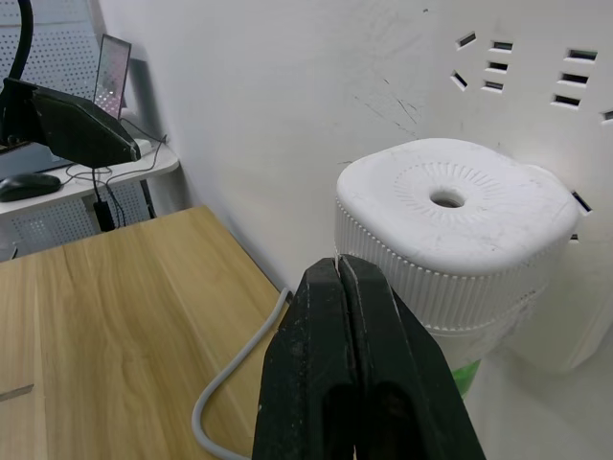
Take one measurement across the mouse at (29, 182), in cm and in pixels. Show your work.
Physical span ≈ 5.9 cm
Opposite edges: (27, 172), (32, 198)
Span in pixels = √((32 − 27)² + (198 − 172)²) = 26 px
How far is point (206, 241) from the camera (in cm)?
56.2
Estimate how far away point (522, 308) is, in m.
0.10
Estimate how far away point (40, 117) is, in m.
0.16
